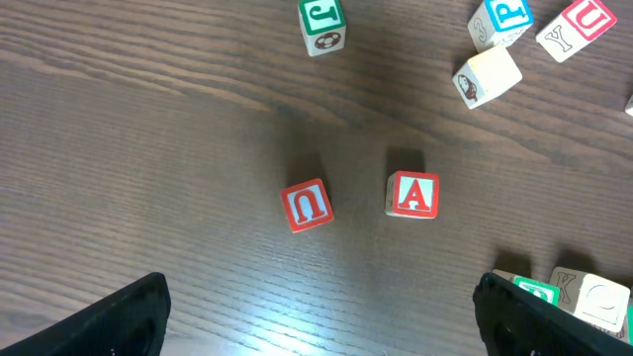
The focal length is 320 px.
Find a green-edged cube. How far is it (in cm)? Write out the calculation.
Pixel: (546, 290)
Opposite edges: (514, 279), (558, 296)
Span in pixels = sqrt((558 - 514)^2 + (296 - 279)^2) = 47 px
Actual span ≈ 3.0 cm
Depth = focal length * actual span / span in pixels = 320 * 3.0 / 47 = 20.4 cm
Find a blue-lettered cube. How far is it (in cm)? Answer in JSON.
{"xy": [501, 19], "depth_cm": 23.3}
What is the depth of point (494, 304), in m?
0.083
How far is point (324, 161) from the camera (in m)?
0.252
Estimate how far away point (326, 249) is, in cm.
24.4
